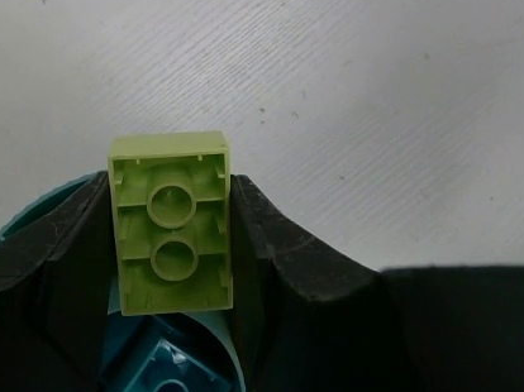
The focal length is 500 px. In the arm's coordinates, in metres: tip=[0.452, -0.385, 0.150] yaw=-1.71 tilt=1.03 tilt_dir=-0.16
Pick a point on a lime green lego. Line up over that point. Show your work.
Lime green lego: pixel (170, 223)
Spot straight below the gripper: (171, 184)
Offset right in the image ≈ 0.000 m
Offset up in the image ≈ -0.011 m
Image right, in the arm's axes = (cos(yaw), sin(yaw)) = (cos(-1.71), sin(-1.71)) = (-0.139, -0.990)
Image up, in the arm's axes = (-sin(yaw), cos(yaw)) = (0.990, -0.139)
Move = offset right * image right + offset up * image up = 0.000 * (-0.139, -0.990) + (-0.011) * (0.990, -0.139) = (-0.011, 0.002) m
Goal = tip + move = (0.452, -0.385) + (-0.011, 0.002) = (0.441, -0.383) m
Distance to move = sqrt((-0.011)^2 + 0.002^2) = 0.011 m
Lined up before the move (within 0.02 m)? 0.011 < 0.02, so yes
